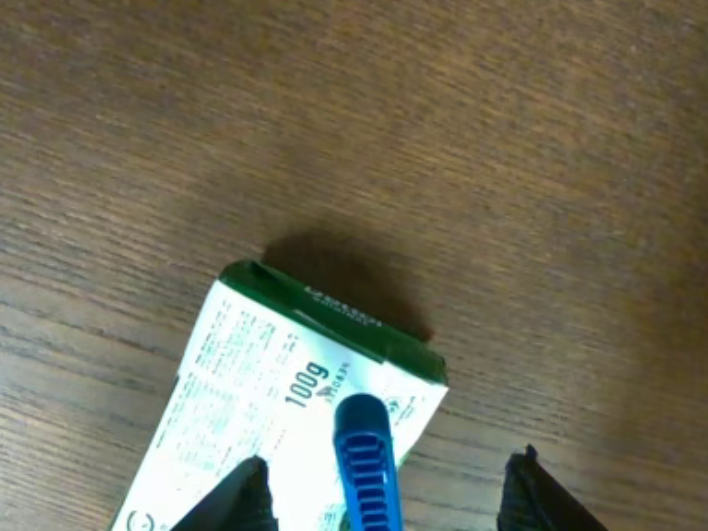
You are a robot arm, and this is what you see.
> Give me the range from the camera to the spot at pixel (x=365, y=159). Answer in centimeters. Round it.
Close to 15cm.
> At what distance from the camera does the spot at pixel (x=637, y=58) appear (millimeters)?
141mm.
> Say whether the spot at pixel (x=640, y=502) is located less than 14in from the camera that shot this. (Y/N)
Y
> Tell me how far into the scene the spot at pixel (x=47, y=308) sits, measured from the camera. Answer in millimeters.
It's 159mm away.
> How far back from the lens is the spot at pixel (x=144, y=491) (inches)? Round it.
Around 5in.
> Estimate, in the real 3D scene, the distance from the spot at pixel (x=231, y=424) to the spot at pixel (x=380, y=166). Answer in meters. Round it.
My estimate is 0.07m.
